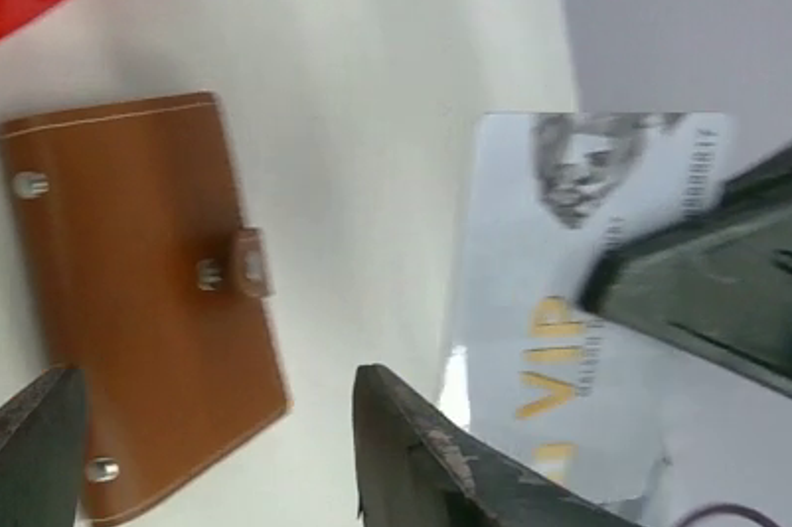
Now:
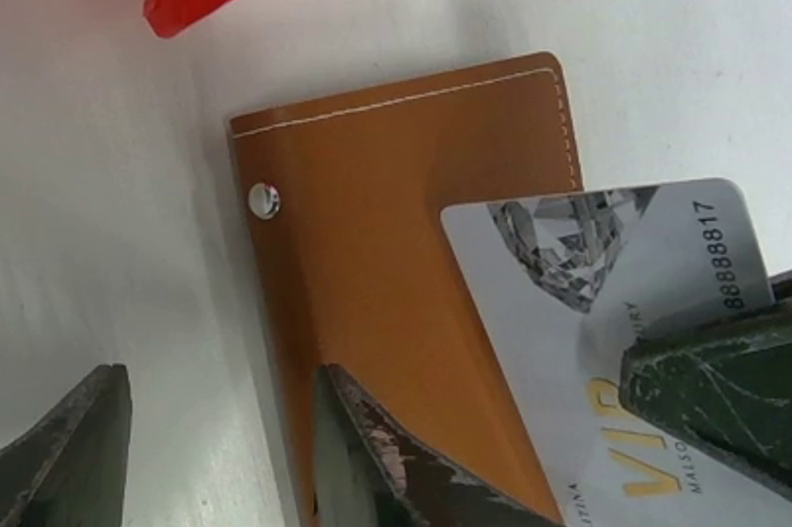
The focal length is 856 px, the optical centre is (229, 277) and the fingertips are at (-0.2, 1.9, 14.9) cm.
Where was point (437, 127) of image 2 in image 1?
[144, 138]
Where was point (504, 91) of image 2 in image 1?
[185, 117]
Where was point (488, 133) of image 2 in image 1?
[177, 145]
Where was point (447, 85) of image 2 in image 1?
[148, 108]
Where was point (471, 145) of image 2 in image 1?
[166, 153]
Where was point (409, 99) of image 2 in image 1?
[124, 116]
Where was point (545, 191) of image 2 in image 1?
[216, 189]
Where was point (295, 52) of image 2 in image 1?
[36, 75]
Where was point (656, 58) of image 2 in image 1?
[274, 103]
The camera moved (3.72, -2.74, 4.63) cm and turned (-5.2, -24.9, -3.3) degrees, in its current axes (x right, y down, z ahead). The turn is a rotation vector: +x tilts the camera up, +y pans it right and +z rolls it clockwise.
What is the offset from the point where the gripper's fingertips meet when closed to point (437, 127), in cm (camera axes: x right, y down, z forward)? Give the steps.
Same point in image 1: (144, 138)
Lens distortion: small
With the camera's turn undone = (144, 138) rotated by (5.2, 24.9, 3.3) degrees = (541, 52)
Disparity in x = 541 - 437 = 104 px
Pixels from centre = 541 - 229 = 312 px
Depth = (focal length · move right - pixels from centre · move ahead) / disparity = (856 · 3.72 - 312 · 4.63) / 104 = (3184.32 - 1444.56) / 104 = 1739.76 / 104 = 16.7 cm
Right of the camera = (x - centre x) · depth / focal length = (437 - 229) · 16.7 / 856 = 4.1 cm
Down from the camera = (y - centre y) · depth / focal length = (127 - 277) · 16.7 / 856 = -2.9 cm
From the fingertips = (right, down, depth) - fingertips = (4.1, -2.9, 16.7) - (-0.2, 1.9, 14.9) = (4.3, -4.8, 1.8) cm
Between the fingers? no
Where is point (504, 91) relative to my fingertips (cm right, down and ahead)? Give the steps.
Same point in image 1: (185, 117)
Lens distortion: small
With the camera's turn undone = (185, 117) rotated by (5.2, 24.9, 3.3) degrees = (591, 26)
Disparity in x = 591 - 504 = 87 px
Pixels from centre = 591 - 229 = 362 px
Depth = (focal length · move right - pixels from centre · move ahead) / disparity = (856 · 3.72 - 362 · 4.63) / 87 = (3184.32 - 1676.06) / 87 = 1508.26 / 87 = 17.3 cm
Right of the camera = (x - centre x) · depth / focal length = (504 - 229) · 17.3 / 856 = 5.6 cm
Down from the camera = (y - centre y) · depth / focal length = (91 - 277) · 17.3 / 856 = -3.8 cm
From the fingertips = (right, down, depth) - fingertips = (5.6, -3.8, 17.3) - (-0.2, 1.9, 14.9) = (5.8, -5.7, 2.4) cm
Between the fingers? no
